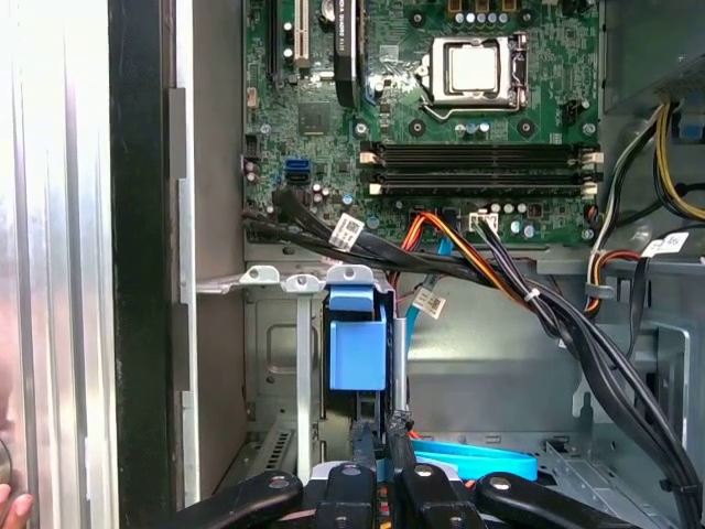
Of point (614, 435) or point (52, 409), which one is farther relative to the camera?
point (52, 409)

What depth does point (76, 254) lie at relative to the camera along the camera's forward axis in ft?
1.063

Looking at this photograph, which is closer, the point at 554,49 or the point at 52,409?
the point at 554,49

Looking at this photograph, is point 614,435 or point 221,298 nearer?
point 221,298

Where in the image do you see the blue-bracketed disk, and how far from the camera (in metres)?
(357,343), 0.166 metres

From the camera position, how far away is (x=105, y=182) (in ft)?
1.058

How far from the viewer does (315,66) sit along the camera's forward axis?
301 mm

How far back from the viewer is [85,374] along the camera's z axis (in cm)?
32.7

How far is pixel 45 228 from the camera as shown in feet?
1.062

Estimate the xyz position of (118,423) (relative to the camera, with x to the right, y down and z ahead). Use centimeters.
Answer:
(-8.2, 5.4, 15.1)

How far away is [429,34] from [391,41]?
0.086 feet

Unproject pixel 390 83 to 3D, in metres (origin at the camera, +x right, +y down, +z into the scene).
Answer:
(0.026, -0.129, 0.300)

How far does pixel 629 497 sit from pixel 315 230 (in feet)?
0.797

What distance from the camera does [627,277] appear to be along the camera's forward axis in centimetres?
26.4

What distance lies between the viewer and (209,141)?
22.3 centimetres

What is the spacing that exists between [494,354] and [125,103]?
281 mm

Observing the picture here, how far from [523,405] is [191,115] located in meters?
0.297

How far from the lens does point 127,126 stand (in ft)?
0.480
